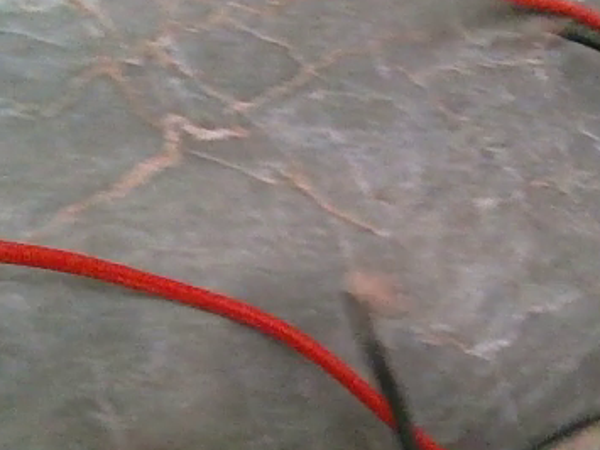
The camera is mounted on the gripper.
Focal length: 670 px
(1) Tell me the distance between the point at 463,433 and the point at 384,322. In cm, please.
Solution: 2.9
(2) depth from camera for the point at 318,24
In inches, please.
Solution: 5.4
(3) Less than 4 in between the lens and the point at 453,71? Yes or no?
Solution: No
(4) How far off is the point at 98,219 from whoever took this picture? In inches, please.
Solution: 4.6
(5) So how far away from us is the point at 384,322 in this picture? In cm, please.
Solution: 13.0
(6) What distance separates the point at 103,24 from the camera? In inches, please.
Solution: 4.8
